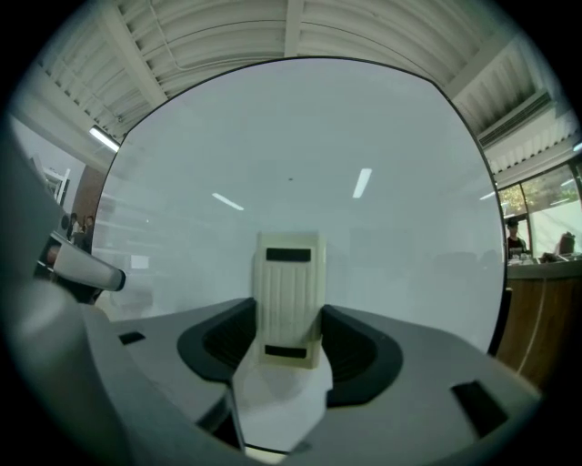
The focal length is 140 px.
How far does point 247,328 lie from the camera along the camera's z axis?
80mm

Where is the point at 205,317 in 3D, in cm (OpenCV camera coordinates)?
(-4.3, 4.5, 5.8)

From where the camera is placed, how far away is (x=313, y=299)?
0.275 ft

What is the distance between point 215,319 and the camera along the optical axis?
0.191 ft

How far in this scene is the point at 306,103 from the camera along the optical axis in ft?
0.62

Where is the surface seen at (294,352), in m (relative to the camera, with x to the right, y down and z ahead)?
(0.004, 0.094, 0.085)

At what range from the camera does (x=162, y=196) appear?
202 mm

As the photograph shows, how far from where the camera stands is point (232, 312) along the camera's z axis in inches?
2.74

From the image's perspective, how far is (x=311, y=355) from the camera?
0.08m

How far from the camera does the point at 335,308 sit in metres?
0.08

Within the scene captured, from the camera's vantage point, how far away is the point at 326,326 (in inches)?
3.17
